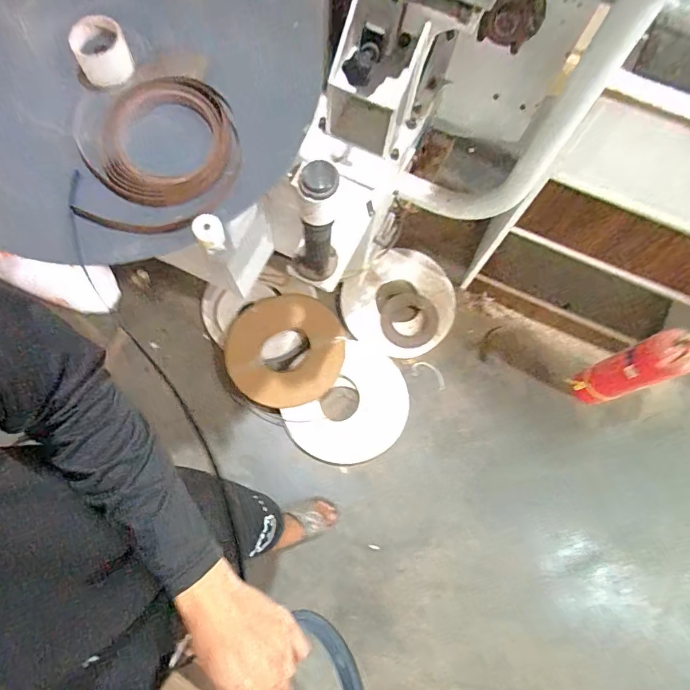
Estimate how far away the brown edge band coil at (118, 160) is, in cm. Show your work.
Edges: (81, 154), (240, 154)
Actual size ≈ 25.4 cm
Size in pixels = 240 − 81 = 159 px
Focal length ≈ 440 px
Depth = focal length × actual size ÷ size in pixels = 440 × 25.4 ÷ 159 = 70.3 cm
